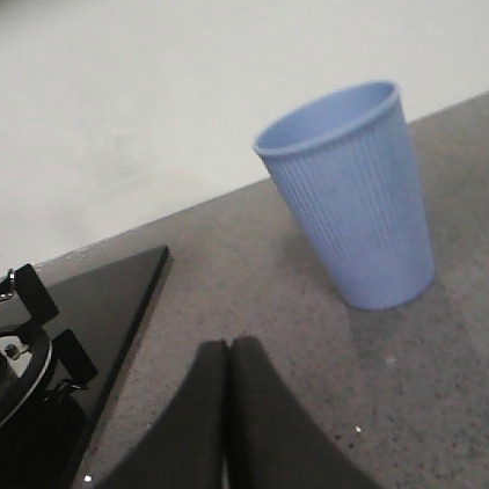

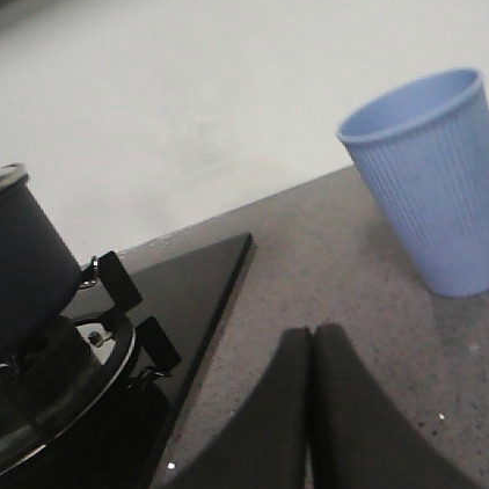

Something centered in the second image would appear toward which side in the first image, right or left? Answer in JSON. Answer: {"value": "left"}
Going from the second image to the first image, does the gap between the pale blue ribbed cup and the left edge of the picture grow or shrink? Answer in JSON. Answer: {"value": "shrink"}
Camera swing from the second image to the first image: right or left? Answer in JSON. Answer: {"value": "right"}
